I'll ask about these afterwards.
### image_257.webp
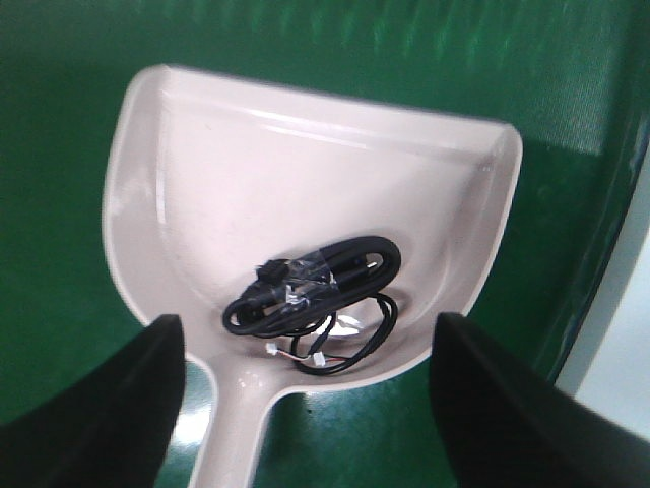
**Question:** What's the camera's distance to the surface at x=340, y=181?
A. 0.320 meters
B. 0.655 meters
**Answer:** A.

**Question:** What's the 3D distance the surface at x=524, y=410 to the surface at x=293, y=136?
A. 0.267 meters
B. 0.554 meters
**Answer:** A.

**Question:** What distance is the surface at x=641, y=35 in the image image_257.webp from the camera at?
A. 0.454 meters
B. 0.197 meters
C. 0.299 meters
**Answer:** C.

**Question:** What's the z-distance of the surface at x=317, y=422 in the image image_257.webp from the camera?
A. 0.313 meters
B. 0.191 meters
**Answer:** A.

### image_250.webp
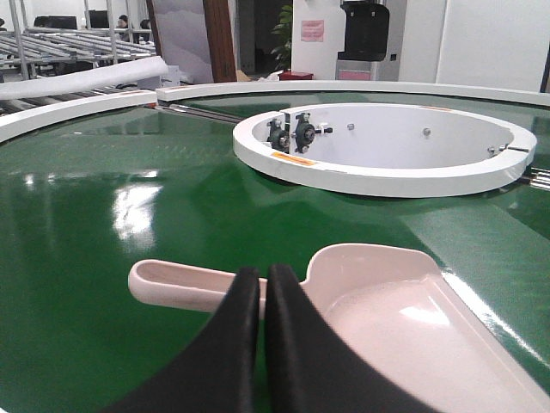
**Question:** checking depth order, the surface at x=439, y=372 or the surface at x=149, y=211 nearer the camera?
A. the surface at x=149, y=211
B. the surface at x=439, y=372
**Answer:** B.

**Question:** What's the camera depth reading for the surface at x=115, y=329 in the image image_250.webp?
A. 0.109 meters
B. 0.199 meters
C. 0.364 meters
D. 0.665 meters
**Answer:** C.

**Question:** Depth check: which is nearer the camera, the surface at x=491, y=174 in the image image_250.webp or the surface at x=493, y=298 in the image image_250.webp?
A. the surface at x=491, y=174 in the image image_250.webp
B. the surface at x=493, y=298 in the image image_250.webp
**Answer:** B.

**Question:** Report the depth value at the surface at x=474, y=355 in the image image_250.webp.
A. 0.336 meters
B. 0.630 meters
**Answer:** A.

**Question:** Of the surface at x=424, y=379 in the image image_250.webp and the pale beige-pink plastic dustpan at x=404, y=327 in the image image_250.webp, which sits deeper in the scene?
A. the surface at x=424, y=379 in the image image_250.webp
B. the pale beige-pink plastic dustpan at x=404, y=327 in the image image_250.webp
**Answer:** B.

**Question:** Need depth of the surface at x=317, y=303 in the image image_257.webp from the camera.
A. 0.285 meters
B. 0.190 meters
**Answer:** A.

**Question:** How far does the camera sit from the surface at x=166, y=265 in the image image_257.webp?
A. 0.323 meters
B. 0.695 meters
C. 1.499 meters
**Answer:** A.

